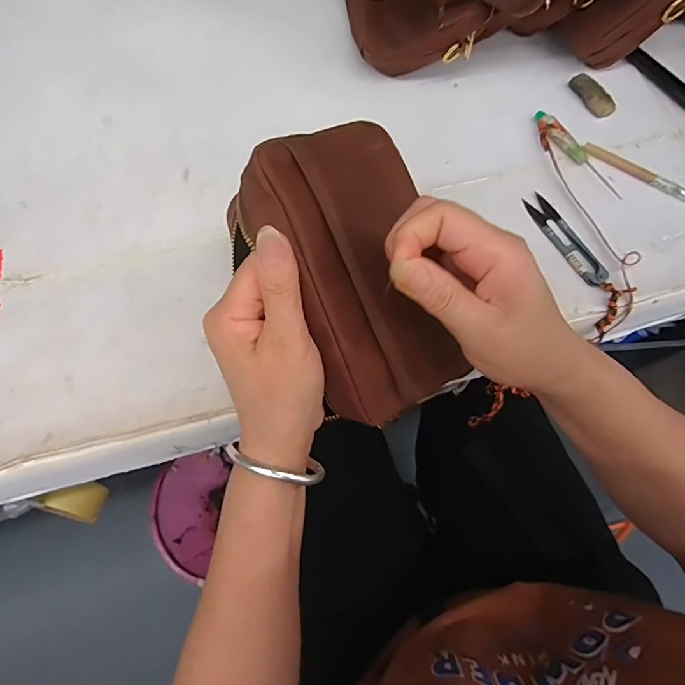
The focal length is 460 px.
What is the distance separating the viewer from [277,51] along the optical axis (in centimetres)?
50.4

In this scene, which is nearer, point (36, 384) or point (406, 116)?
point (36, 384)

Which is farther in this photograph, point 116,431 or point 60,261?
point 60,261

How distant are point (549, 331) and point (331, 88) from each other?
375 mm

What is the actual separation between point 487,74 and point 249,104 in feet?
0.828

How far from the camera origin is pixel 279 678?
284 millimetres

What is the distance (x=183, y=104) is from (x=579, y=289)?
42.1 centimetres

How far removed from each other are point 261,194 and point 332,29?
0.365m

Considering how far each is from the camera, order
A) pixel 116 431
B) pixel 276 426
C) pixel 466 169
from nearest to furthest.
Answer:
pixel 276 426, pixel 116 431, pixel 466 169

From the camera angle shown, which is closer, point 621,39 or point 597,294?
point 597,294

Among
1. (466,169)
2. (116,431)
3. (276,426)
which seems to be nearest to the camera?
(276,426)

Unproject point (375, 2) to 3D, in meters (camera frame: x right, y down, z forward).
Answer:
(0.034, -0.351, 0.479)

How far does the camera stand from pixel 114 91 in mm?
474

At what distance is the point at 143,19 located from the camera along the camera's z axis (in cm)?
51.4

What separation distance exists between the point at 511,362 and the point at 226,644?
22.9 centimetres

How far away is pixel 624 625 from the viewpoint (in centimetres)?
27.9

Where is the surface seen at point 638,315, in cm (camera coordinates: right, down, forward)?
(25.7, -2.4, 40.4)

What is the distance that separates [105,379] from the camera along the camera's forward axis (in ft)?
1.198

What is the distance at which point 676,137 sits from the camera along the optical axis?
463 millimetres

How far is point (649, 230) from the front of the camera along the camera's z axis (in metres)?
0.418

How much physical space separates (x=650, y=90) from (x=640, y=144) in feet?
0.240

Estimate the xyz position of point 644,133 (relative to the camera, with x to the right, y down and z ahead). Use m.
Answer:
(0.299, -0.207, 0.459)

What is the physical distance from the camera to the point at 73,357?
373 millimetres
